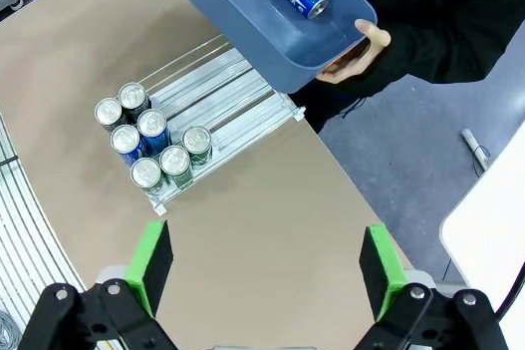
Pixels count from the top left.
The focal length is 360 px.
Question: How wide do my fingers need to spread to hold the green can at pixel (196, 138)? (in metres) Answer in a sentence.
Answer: I'd say 0.046 m.

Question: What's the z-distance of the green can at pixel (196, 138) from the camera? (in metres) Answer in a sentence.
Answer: That's 0.614 m.

